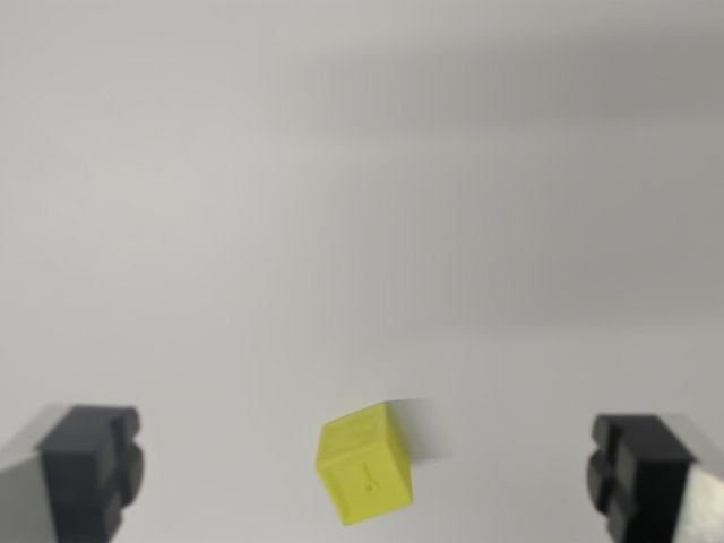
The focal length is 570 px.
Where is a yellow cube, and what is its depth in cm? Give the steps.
Location: (363, 464)
Edge pixels: (345, 417), (381, 512)
Apparent size = √((381 - 345)² + (512 - 417)²) = 102 px
True size ≈ 7.2 cm
Distance = focal length × true size / apparent size = 570 × 7.2 / 102 = 40.2 cm
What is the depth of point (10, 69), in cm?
37.9
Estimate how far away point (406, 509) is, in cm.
47.3
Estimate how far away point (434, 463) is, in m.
0.462
